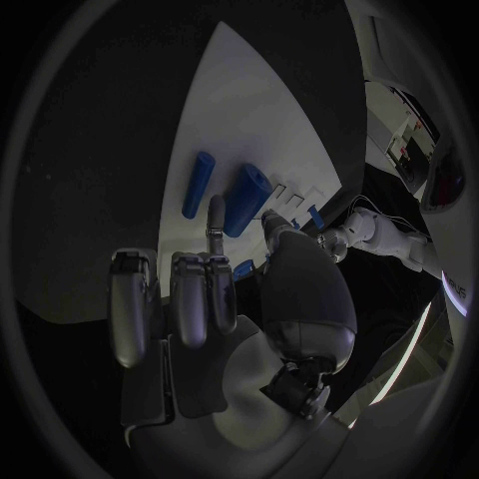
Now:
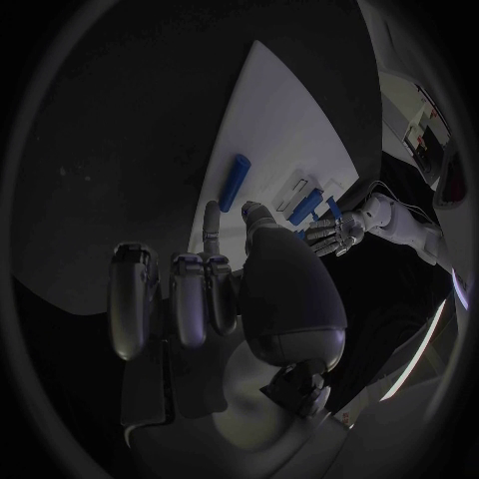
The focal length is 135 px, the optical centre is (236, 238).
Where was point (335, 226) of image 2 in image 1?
[318, 243]
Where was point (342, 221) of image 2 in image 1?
[325, 238]
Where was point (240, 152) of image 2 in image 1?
moved
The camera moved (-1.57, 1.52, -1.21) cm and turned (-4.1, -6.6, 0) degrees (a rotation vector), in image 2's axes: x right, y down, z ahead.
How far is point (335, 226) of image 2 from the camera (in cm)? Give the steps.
Match in image 1: (318, 243)
Lens distortion: too large to triangulate
Estimated depth: about 35.0 cm
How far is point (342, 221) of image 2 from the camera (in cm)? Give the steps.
Match in image 1: (325, 238)
Lens distortion: too large to triangulate
Estimated depth: about 33.6 cm
